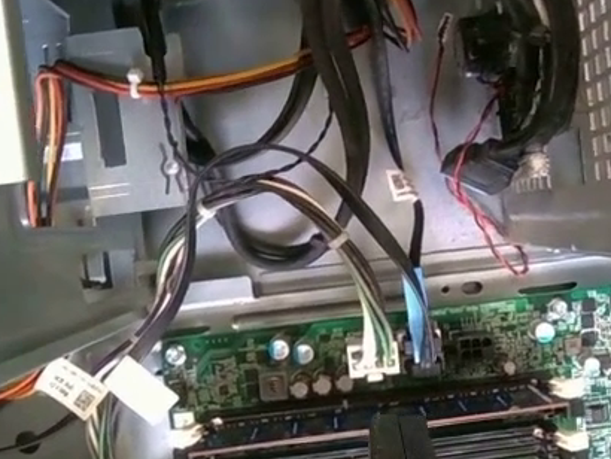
Prompt: What is the depth value of the ram located at (328, 410)?
(a) 2.6 in (b) 8.9 in (c) 4.8 in (d) 1.4 in
Response: (b) 8.9 in

Prompt: farther from camera: the spot at (283, 280) or the spot at (187, 240)?
(a) the spot at (283, 280) (b) the spot at (187, 240)
Response: (a) the spot at (283, 280)

Prompt: Between the spot at (337, 201) and the ram located at (328, 410), how far is it?
(a) 13.5 in (b) 6.7 in (c) 1.7 in (d) 3.3 in
Response: (d) 3.3 in

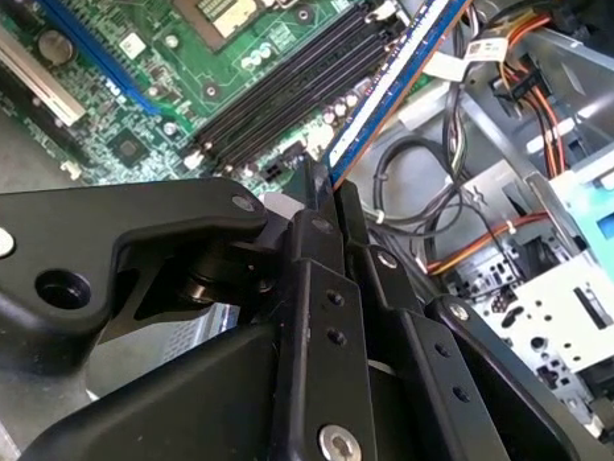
Prompt: What is the depth value of the spot at (371, 326)?
(a) 9.0 in (b) 4.2 in (c) 2.0 in
Response: (b) 4.2 in

Prompt: farther from camera: the spot at (303, 353) or the spot at (462, 227)?
(a) the spot at (462, 227) (b) the spot at (303, 353)
Response: (a) the spot at (462, 227)

Prompt: Between the spot at (375, 68) and the green motherboard located at (141, 42), how far is it?
(a) 9.2 in (b) 5.7 in
Response: (b) 5.7 in

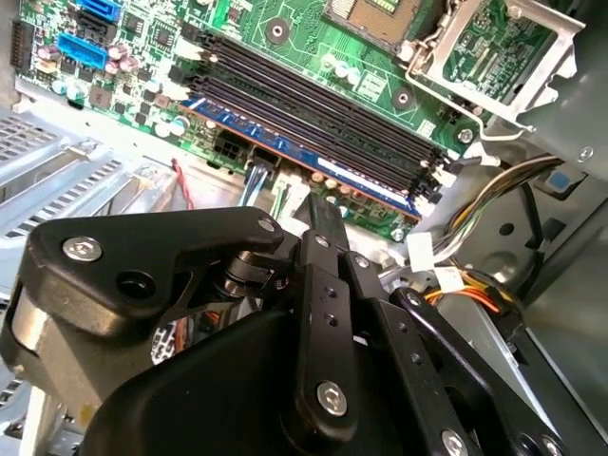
Prompt: What is the depth value of the spot at (274, 159)?
(a) 16.0 in (b) 8.0 in
Response: (b) 8.0 in

Prompt: farther from camera: the blue strip located at (313, 164) or the spot at (314, 244)?
(a) the spot at (314, 244) (b) the blue strip located at (313, 164)
Response: (b) the blue strip located at (313, 164)

Prompt: Between the spot at (504, 307) and the blue strip located at (313, 164), how far is it?
(a) 10.9 in (b) 21.4 in (c) 5.5 in (d) 2.8 in
Response: (c) 5.5 in

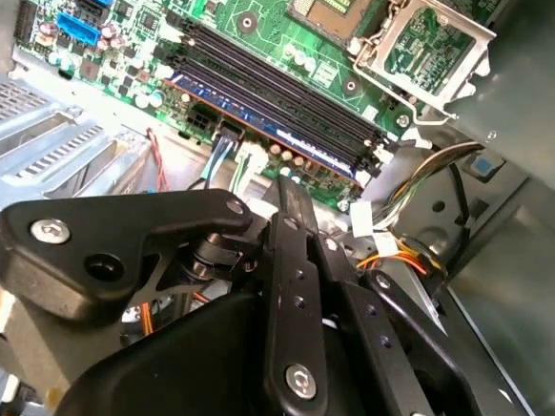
Prompt: What is the depth value of the spot at (22, 228)?
(a) 2.5 in (b) 3.8 in (c) 5.8 in
Response: (a) 2.5 in

Prompt: farther from camera: the spot at (393, 351) or the ram located at (269, 126)?
(a) the ram located at (269, 126) (b) the spot at (393, 351)
Response: (a) the ram located at (269, 126)

Prompt: Between the ram located at (269, 126) and the spot at (20, 95), how far is it?
(a) 3.3 in (b) 6.0 in
Response: (b) 6.0 in

